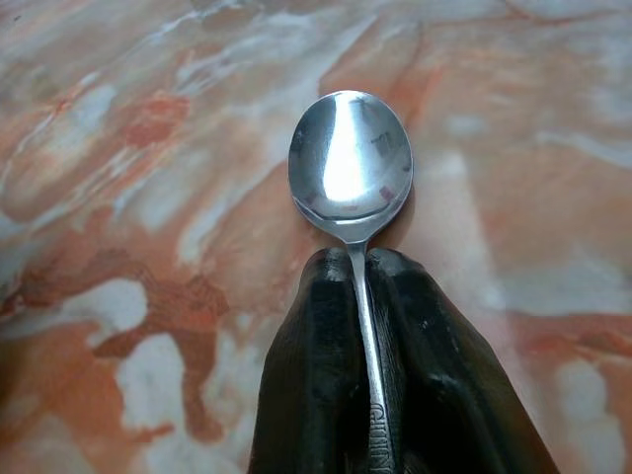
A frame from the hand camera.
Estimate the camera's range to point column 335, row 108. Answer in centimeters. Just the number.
13.6
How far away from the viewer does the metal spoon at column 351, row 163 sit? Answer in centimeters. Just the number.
12.9
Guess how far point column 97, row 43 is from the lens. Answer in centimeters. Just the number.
28.3
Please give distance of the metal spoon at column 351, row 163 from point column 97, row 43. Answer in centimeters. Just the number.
25.7
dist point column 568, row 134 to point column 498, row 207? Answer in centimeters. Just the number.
3.9
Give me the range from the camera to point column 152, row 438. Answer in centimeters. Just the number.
10.9
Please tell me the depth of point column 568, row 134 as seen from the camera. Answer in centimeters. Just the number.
13.1
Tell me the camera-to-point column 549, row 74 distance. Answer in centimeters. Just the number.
14.9
